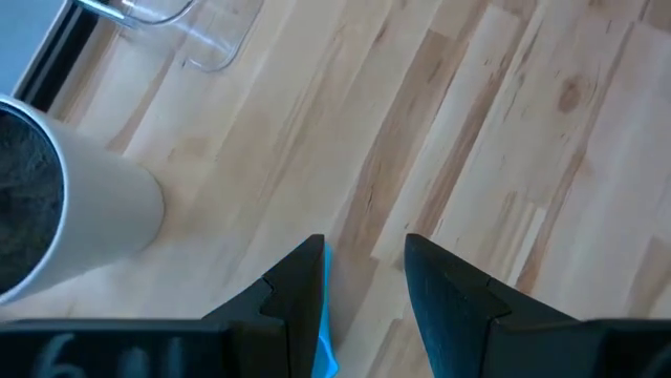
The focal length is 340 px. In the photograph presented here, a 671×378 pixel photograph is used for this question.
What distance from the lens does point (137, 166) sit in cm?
31.8

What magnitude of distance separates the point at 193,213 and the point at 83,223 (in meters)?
0.124

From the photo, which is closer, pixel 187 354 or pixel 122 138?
pixel 187 354

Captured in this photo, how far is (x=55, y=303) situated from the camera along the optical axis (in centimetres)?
33.0

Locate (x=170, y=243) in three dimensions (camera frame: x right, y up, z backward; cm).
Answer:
(-16.4, -5.0, -33.2)

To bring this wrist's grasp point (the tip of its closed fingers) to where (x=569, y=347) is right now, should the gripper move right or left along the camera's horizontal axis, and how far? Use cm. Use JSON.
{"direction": "right", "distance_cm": 1.9}

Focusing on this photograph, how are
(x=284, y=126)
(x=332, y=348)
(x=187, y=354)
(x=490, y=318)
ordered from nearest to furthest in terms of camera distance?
(x=187, y=354)
(x=490, y=318)
(x=332, y=348)
(x=284, y=126)

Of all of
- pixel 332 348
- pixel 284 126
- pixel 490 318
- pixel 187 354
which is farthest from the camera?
pixel 284 126

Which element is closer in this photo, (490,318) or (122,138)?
(490,318)

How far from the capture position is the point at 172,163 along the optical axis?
0.339m

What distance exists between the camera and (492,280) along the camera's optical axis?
0.244ft

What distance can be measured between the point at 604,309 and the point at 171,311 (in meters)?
0.407

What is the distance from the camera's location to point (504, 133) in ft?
1.078

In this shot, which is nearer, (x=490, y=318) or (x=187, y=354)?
(x=187, y=354)

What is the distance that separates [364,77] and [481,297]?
1.001 feet

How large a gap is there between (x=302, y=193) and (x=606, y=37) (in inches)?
13.33

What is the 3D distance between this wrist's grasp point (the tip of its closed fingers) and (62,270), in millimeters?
213

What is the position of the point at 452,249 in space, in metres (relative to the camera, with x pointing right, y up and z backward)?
(0.108, -0.054, -0.320)

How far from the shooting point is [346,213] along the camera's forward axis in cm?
32.8

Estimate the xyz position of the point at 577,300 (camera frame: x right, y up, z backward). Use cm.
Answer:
(22.1, -10.1, -31.1)

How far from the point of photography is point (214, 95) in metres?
0.344

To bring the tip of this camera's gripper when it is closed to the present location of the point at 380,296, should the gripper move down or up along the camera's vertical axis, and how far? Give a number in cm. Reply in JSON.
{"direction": "down", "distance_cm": 7.9}

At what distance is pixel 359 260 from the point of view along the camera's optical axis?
1.059ft

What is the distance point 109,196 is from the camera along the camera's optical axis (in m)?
0.240

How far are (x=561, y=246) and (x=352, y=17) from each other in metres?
0.302

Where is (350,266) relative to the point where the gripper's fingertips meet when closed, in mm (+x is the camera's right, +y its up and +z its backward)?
(2, -51, -213)

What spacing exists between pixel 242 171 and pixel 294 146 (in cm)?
5.6
